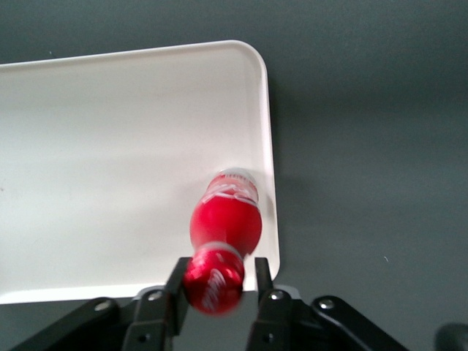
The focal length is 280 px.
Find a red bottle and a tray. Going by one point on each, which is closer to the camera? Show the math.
Red bottle: at (227, 219), depth ~ 16.5 cm
Tray: at (115, 140), depth ~ 30.3 cm
Compare the depths: 16.5 < 30.3
Closer to the camera: red bottle
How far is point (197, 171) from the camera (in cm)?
30.7
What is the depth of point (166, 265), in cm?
32.8
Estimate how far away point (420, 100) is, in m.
0.288
